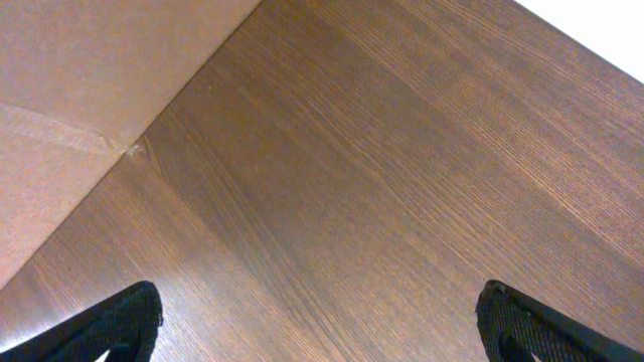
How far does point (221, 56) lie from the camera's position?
1.359 feet

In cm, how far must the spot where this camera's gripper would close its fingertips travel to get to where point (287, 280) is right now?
28.1

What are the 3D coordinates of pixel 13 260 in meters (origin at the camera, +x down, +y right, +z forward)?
(0.099, -0.389, 0.405)

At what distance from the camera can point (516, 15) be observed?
1.177 feet

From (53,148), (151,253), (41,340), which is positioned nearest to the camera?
(41,340)

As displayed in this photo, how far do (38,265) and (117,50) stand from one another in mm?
309

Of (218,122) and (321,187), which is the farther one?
(218,122)

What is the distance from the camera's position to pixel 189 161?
15.84 inches

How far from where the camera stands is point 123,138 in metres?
0.401

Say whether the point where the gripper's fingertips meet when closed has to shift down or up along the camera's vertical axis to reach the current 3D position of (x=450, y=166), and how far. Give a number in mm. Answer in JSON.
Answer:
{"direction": "up", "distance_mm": 50}

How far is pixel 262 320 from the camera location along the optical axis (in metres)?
0.362

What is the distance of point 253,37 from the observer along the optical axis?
0.411 meters

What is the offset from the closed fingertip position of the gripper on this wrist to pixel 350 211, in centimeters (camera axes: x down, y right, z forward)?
(-0.1, 3.0, 26.6)

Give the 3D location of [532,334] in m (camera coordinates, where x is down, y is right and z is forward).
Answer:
(0.034, 0.046, 0.072)

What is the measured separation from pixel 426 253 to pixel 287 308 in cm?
16.2

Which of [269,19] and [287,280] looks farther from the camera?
[269,19]

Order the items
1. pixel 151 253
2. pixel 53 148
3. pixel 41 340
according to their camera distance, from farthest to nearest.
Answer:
pixel 151 253 > pixel 53 148 > pixel 41 340

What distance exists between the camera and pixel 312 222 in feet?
1.204

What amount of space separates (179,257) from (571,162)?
1.452 feet

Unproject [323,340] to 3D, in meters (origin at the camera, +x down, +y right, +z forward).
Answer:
(0.170, -0.001, 0.348)

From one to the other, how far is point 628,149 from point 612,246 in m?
0.099

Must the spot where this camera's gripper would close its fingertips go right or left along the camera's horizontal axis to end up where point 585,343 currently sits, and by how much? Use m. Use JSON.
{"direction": "right", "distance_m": 0.049}

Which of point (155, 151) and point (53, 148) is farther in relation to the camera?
point (155, 151)

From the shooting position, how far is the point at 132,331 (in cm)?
8.1

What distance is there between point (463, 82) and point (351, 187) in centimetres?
16.9

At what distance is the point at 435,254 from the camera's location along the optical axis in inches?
13.41

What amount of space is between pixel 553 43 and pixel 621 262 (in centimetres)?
23.3
